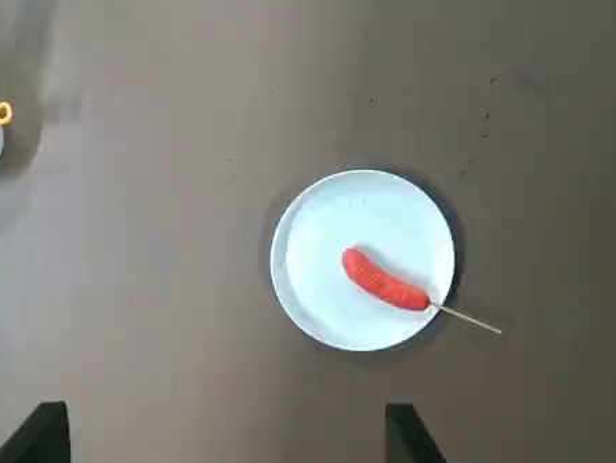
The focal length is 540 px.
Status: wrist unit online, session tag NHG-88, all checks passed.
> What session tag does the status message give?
NHG-88
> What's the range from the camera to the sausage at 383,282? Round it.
0.54 metres
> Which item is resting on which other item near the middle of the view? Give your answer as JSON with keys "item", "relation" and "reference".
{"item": "sausage on a stick", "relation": "on", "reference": "plate"}
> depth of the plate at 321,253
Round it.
0.55 metres
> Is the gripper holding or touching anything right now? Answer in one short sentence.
No, the gripper is open and isn't holding anything.
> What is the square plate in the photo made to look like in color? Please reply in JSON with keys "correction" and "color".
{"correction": "the plate is round, not square", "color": "white"}
